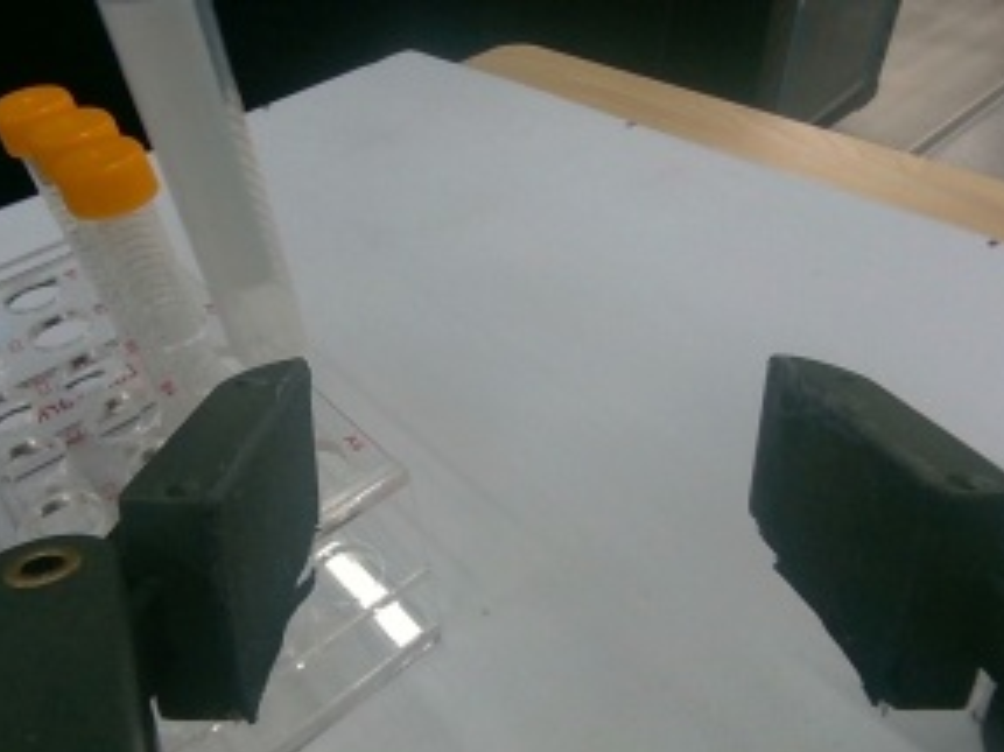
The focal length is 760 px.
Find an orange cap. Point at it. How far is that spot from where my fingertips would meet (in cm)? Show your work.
Where the fingertips would meet: pixel (542, 463), depth ≈ 11.2 cm
Orange cap: pixel (103, 176), depth ≈ 16.9 cm
Forward = object depth - fingertip depth = 16.9 - 11.2 = 5.7 cm
Right of the fingertips ≈ -9.4 cm
Down from the fingertips ≈ -6.1 cm
Total distance = √(forward² + right² + down²) = √(5.7² + (-9.4)² + (-6.1)²) = 12.6 cm
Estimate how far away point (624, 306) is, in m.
0.32
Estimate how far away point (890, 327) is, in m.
0.30
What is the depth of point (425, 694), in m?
0.20
